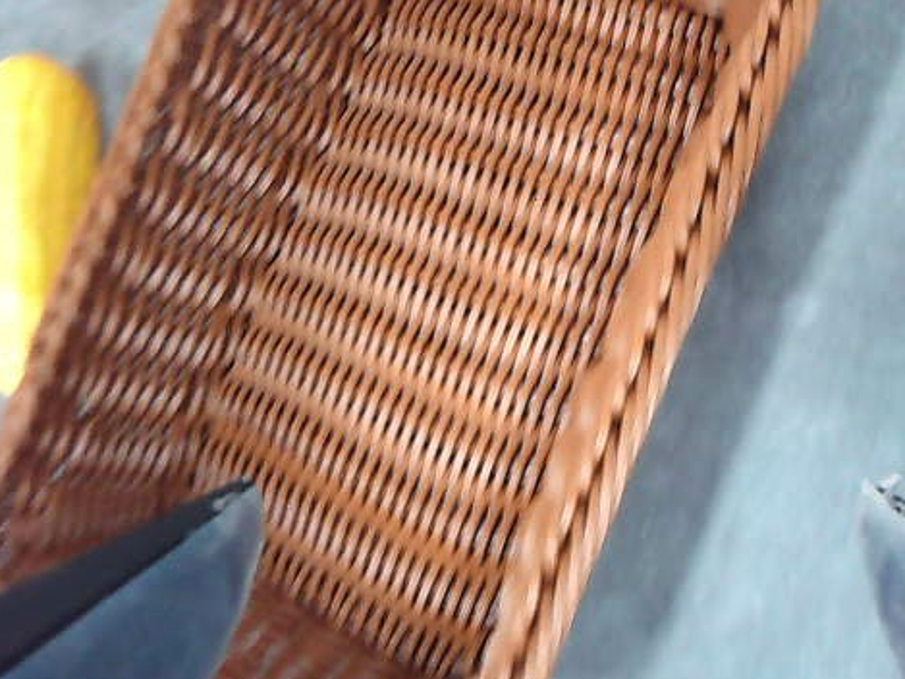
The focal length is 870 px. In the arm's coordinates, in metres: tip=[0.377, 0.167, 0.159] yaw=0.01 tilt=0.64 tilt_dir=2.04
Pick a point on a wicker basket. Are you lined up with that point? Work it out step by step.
Wicker basket: pixel (417, 197)
Where the gripper would land, going straight down: (721, 507)
Offset right in the image: about -0.098 m
Offset up in the image: about 0.103 m
Image right, in the arm's axes = (cos(yaw), sin(yaw)) = (cos(0.01), sin(0.01)) = (1.000, 0.010)
Image up, in the arm's axes = (-sin(yaw), cos(yaw)) = (-0.010, 1.000)
Move = offset right * image right + offset up * image up = -0.098 * (1.000, 0.010) + 0.103 * (-0.010, 1.000) = (-0.099, 0.102) m
New position = tip + move = (0.377, 0.167) + (-0.099, 0.102) = (0.278, 0.269) m
Length of the move = sqrt((-0.099)^2 + 0.102^2) = 0.142 m
Lined up (within 0.02 m)? 0.142 >= 0.02, so no
